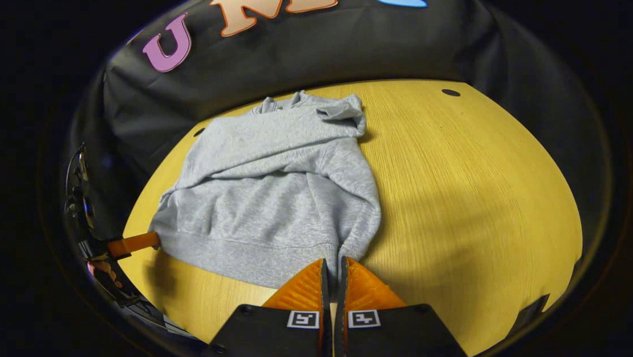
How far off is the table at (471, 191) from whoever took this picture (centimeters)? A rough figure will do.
about 16 centimeters
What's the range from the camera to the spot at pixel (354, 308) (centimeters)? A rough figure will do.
about 7 centimeters
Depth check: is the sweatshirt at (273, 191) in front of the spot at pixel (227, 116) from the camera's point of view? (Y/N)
Y
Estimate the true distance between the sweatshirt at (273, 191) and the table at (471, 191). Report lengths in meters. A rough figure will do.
about 0.25 meters
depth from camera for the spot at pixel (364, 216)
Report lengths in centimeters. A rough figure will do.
about 17 centimeters
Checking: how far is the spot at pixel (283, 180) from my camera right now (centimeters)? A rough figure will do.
about 23 centimeters
